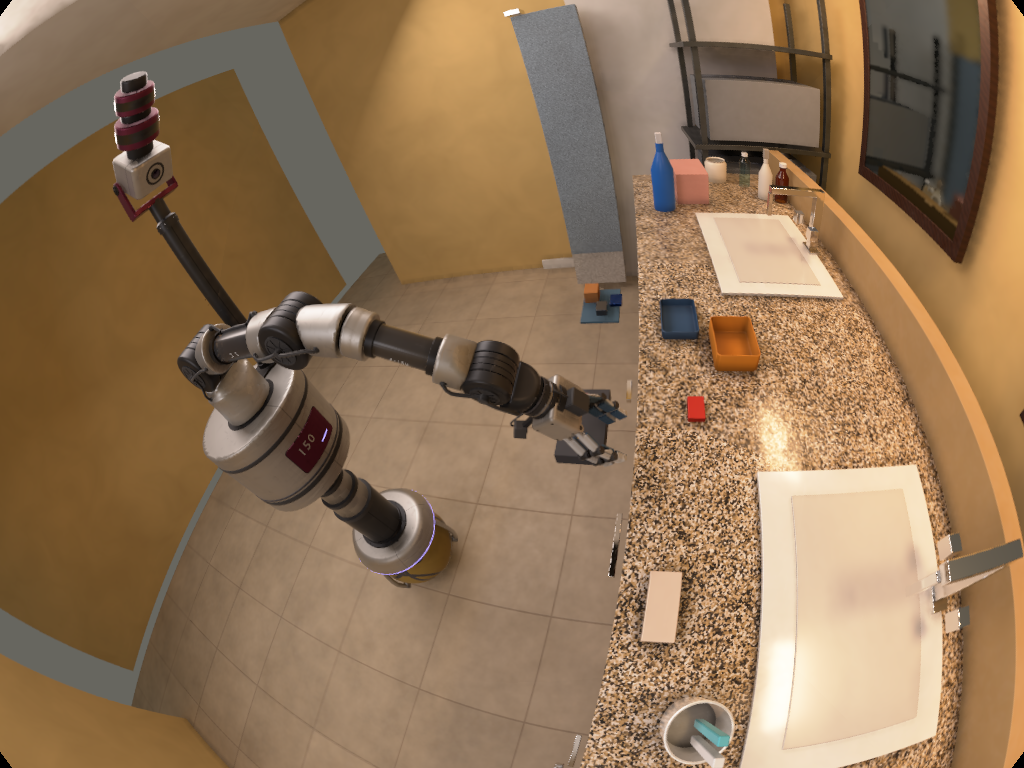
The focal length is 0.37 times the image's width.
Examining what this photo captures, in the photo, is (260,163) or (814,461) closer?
(814,461)

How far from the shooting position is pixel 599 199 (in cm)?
204.7

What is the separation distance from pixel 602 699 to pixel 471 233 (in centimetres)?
298.3

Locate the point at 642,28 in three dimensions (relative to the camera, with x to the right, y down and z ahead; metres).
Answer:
(0.688, -1.874, 1.292)

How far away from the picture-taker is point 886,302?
0.600m

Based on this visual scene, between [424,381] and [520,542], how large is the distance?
4.136 feet

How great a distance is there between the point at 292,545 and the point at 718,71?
3558mm

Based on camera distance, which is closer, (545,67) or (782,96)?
(782,96)

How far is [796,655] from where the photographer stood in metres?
0.337

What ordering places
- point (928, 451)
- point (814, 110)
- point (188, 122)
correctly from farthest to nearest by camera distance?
point (188, 122) → point (814, 110) → point (928, 451)

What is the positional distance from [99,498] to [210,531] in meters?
0.922

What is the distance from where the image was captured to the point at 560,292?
2652 mm

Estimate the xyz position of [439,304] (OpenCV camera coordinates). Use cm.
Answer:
(-58.5, -64.2, 298.6)

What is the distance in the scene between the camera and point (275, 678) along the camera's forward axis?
1.239m

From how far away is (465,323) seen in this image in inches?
106.39

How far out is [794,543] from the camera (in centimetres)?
45.3

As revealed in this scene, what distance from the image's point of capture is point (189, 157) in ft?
6.191

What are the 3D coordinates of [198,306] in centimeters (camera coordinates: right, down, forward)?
(-248.5, -61.4, 225.0)

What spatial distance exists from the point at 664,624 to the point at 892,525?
45.2 cm

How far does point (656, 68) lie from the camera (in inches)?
57.27

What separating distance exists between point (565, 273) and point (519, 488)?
1.761m

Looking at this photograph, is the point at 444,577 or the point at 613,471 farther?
the point at 613,471

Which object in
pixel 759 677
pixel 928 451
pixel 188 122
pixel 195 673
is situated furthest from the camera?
pixel 188 122
